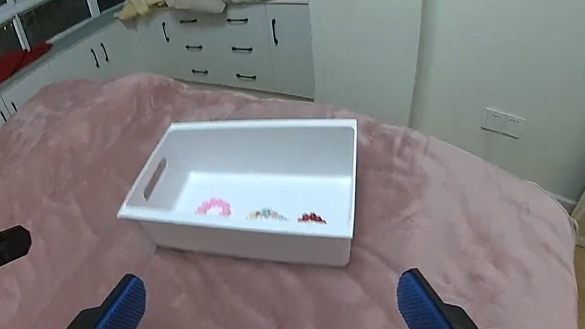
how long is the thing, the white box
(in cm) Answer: Best guess, 31.9 centimetres.
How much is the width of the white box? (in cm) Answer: My estimate is 19.1 centimetres.
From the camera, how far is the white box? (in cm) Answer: It's about 47.9 centimetres away.
